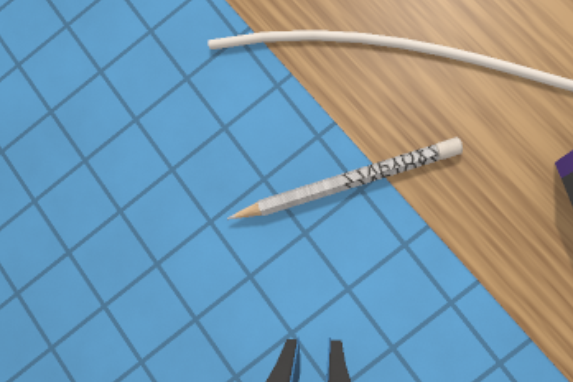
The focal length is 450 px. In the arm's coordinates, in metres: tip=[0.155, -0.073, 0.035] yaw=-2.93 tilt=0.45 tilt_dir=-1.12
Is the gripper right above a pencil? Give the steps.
Pencil: at (353, 178)
Going straight down, the gripper lands at: (339, 329)
Gap right in the picture: about 0.007 m
Gap up in the picture: about 0.086 m
Picture right, in the arm's axes = (cos(yaw), sin(yaw)) = (cos(-2.93), sin(-2.93)) = (-0.978, -0.210)
Picture up, in the arm's axes = (-sin(yaw), cos(yaw)) = (0.210, -0.978)
Move = gap right * picture right + gap up * picture up = 0.007 * (-0.978, -0.210) + 0.086 * (0.210, -0.978) = (0.011, -0.086) m
New position = tip + move = (0.155, -0.073) + (0.011, -0.086) = (0.166, -0.159) m
Length of the move = sqrt(0.011^2 + (-0.086)^2) = 0.087 m
Lined up (within 0.02 m)? 0.087 >= 0.02, so no
